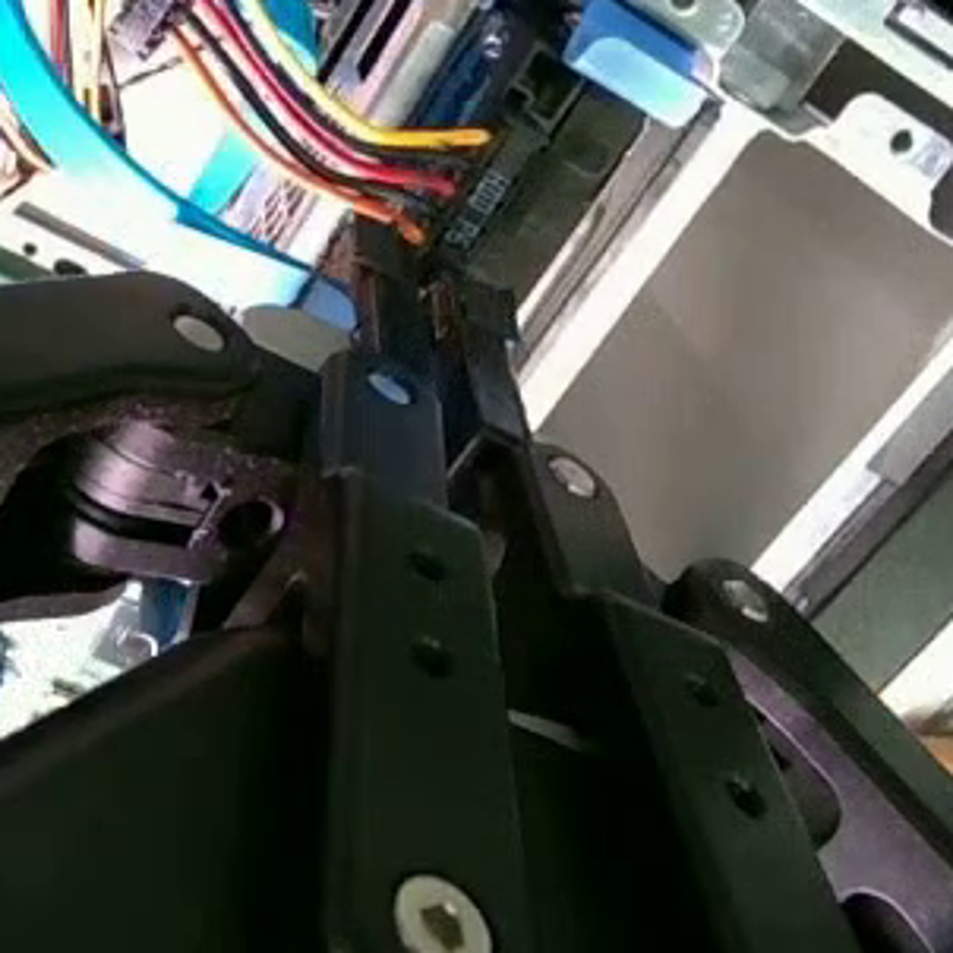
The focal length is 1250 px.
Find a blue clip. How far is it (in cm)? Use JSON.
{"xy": [626, 39], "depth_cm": 15.0}
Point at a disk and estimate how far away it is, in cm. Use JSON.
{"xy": [493, 48], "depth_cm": 16.1}
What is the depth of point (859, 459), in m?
0.172
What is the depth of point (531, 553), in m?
0.116
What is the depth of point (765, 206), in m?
0.260
